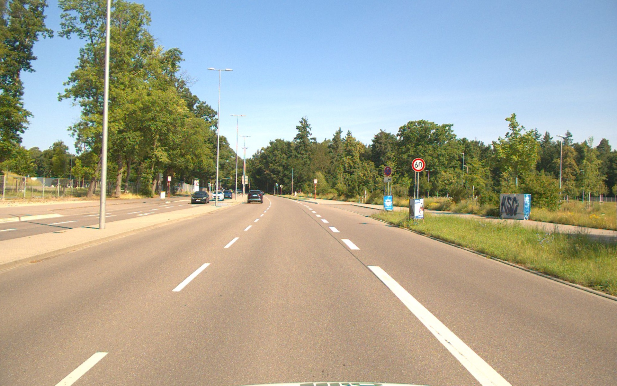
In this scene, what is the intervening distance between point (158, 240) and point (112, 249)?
2274 millimetres

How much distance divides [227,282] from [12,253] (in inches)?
226

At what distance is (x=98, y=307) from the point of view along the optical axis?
6836 millimetres

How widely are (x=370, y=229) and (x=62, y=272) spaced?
45.5 ft

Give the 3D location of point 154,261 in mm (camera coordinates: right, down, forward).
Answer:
(-3388, 1451, 11047)

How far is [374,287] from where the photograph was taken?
8457mm

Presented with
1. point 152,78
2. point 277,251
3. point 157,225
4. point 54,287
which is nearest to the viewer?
point 54,287

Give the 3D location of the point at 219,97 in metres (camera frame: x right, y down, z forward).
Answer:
(-8.80, -8.20, 48.35)

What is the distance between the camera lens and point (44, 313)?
638cm

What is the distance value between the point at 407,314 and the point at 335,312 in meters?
0.94

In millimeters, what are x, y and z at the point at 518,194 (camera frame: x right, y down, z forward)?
(11777, 266, 29754)

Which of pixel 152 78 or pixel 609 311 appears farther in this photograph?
pixel 152 78

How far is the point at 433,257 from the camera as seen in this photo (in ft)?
41.6

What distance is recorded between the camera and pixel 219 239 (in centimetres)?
1630

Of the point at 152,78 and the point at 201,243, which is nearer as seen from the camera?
the point at 201,243

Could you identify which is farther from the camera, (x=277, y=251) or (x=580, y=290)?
(x=277, y=251)

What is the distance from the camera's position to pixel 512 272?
1068 cm

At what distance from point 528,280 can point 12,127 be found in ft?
182

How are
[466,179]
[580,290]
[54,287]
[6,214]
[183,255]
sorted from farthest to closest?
[466,179] → [6,214] → [183,255] → [580,290] → [54,287]

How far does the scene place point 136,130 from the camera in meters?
67.5

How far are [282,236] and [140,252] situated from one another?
574cm

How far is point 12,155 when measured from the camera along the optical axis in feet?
167

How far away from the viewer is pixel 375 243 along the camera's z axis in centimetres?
1571
